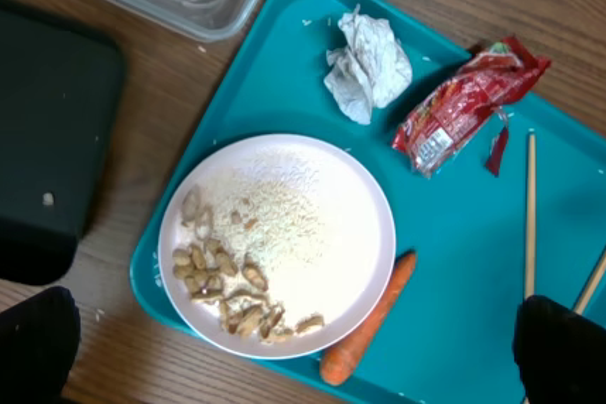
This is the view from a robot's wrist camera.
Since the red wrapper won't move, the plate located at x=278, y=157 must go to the right in the image to meet it.
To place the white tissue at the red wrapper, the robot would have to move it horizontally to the right in the image.
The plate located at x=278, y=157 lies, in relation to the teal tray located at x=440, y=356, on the left side of it in the image.
